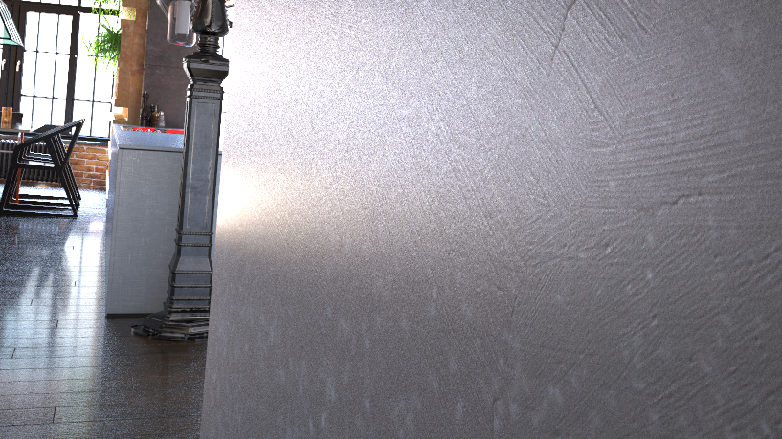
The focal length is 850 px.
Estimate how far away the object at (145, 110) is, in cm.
678.4
